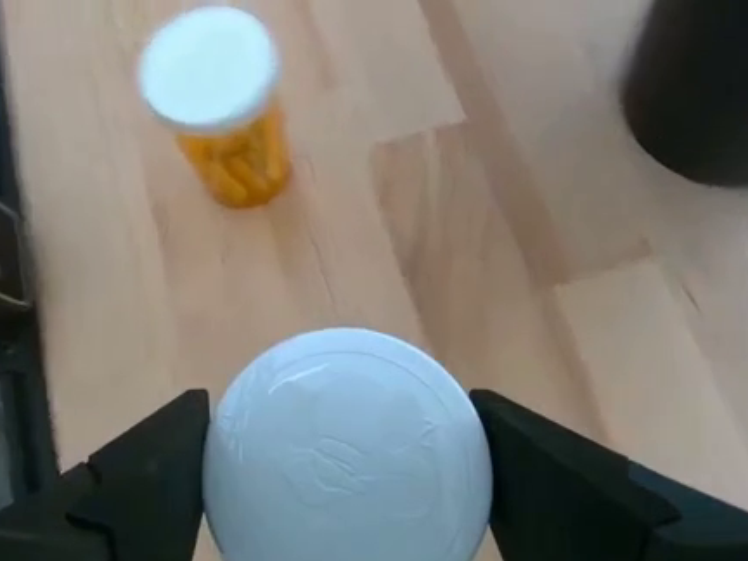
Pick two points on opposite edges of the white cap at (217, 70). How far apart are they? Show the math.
True span: about 4.6 cm
Endpoints: (139, 70), (279, 70)
Span in pixels = 279 - 139 = 140 px
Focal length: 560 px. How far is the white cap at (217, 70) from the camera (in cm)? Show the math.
Distance = focal length * true span / span in pixels = 560 * 4.6 / 140 = 18.4 cm
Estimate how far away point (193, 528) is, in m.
0.09
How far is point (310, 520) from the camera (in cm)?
9.4
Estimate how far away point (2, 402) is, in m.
0.23
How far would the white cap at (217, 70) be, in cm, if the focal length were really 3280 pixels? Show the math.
Distance = focal length * true span / span in pixels = 3280 * 4.6 / 140 = 107.8 cm
